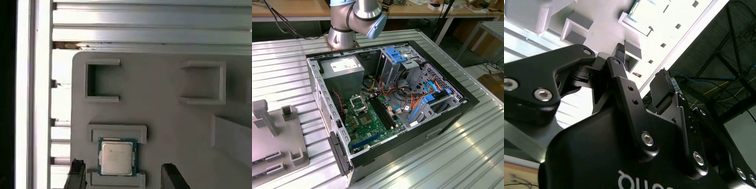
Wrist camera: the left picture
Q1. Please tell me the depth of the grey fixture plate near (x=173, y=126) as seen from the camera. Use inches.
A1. 11.9 in

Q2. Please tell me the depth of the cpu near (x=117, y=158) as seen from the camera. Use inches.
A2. 11.4 in

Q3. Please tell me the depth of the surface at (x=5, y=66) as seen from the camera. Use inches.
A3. 44.3 in

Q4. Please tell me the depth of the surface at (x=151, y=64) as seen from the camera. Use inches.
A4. 11.8 in

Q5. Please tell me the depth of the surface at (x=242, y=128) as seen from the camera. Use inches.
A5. 9.3 in

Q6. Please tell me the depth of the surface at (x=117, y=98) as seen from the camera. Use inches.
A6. 10.2 in

